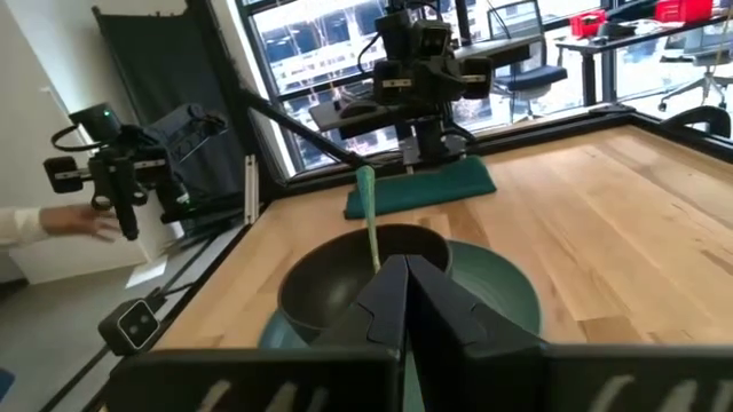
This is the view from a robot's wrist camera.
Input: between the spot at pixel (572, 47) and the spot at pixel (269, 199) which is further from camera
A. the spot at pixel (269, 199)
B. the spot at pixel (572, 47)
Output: B. the spot at pixel (572, 47)
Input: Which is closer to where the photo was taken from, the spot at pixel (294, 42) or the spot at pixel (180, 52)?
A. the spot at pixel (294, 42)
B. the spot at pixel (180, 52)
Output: B. the spot at pixel (180, 52)
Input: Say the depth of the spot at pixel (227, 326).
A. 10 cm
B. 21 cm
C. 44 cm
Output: C. 44 cm
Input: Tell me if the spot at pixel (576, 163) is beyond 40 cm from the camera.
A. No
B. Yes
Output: B. Yes
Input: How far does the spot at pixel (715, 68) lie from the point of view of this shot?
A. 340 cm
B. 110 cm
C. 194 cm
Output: A. 340 cm
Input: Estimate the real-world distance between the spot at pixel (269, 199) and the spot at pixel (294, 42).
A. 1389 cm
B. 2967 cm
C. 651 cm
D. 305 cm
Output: D. 305 cm
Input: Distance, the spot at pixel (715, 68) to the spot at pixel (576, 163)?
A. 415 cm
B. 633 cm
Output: A. 415 cm
